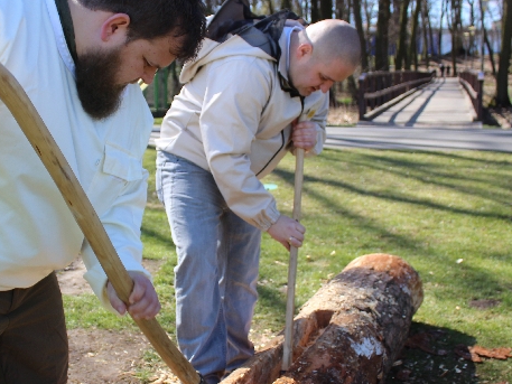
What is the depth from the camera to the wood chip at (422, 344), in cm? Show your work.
Opposite edges: (405, 343), (436, 352)
Actual span across the view ≈ 20.5 cm
Apparent span = √((436 - 405)² + (352 - 343)²) = 32 px
Focal length ≈ 670 px
Distance from the camera = focal length × actual span / apparent span = 670 × 20.5 / 32 = 429.2 cm
